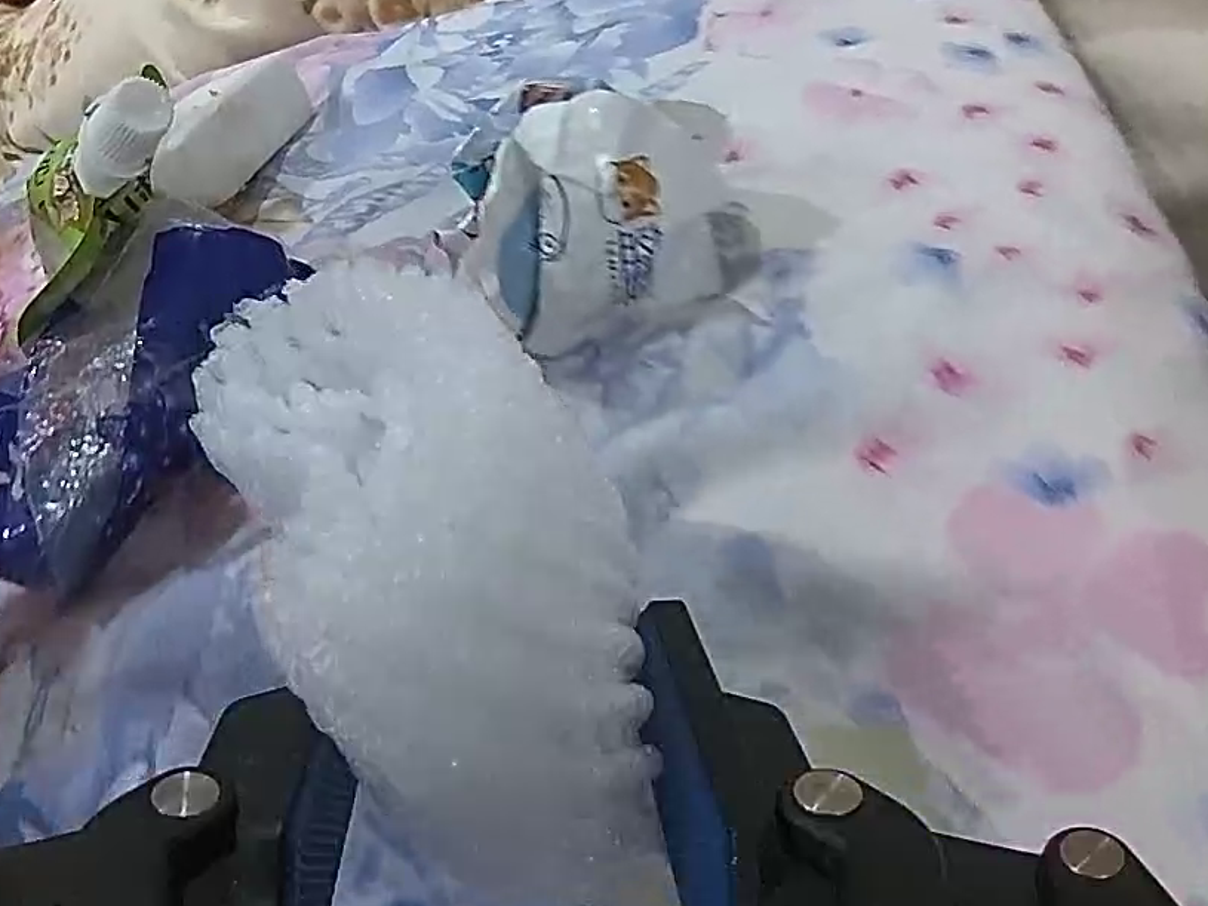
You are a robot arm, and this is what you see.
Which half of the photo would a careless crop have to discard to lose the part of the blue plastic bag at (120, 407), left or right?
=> Left.
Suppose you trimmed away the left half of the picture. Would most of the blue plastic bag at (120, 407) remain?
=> No.
